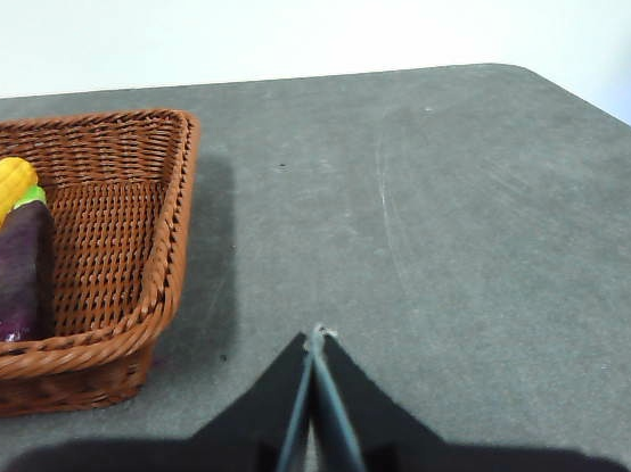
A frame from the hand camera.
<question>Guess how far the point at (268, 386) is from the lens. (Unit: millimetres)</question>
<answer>96 mm</answer>
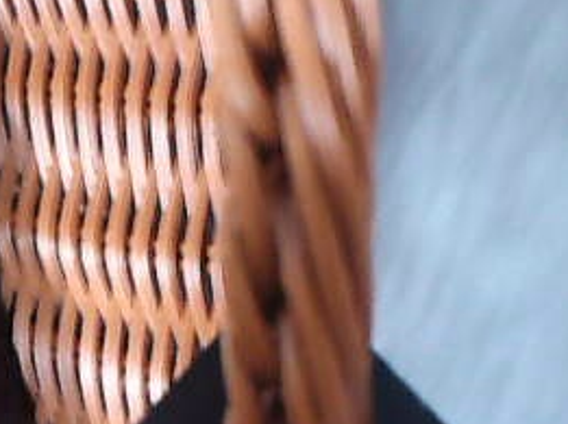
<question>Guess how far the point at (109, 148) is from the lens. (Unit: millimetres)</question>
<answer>172 mm</answer>
